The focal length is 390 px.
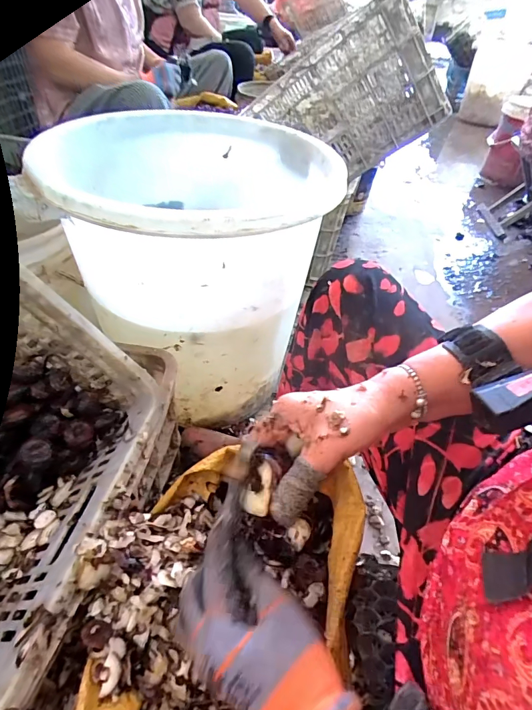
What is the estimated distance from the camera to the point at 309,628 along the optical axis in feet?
0.829

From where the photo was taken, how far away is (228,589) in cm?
26.2

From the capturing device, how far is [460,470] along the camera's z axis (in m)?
0.370

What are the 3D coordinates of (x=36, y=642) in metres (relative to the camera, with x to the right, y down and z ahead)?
(-0.186, 0.234, 0.320)

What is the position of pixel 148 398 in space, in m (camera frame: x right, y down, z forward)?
(-0.156, 0.058, 0.523)

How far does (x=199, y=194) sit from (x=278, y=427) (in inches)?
28.98

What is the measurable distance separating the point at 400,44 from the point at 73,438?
104.3 cm

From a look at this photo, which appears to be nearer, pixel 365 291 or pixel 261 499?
pixel 261 499

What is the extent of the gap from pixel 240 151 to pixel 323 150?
0.681ft

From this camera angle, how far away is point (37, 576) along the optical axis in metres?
0.389

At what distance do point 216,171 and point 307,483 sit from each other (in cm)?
77.3

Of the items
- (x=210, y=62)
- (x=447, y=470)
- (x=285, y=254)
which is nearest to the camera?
(x=447, y=470)

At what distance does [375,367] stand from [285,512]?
0.202 meters

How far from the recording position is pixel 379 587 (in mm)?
391

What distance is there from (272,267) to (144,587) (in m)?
0.412

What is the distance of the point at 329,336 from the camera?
1.556 feet

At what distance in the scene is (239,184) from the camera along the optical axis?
87.3 centimetres

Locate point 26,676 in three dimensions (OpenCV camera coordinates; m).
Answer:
(-0.187, 0.251, 0.309)

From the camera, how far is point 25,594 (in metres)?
0.383

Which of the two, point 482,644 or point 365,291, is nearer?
point 482,644

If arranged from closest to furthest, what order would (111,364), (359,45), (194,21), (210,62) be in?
(111,364), (359,45), (210,62), (194,21)

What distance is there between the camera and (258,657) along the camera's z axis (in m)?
0.236

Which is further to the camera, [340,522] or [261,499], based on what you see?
[340,522]
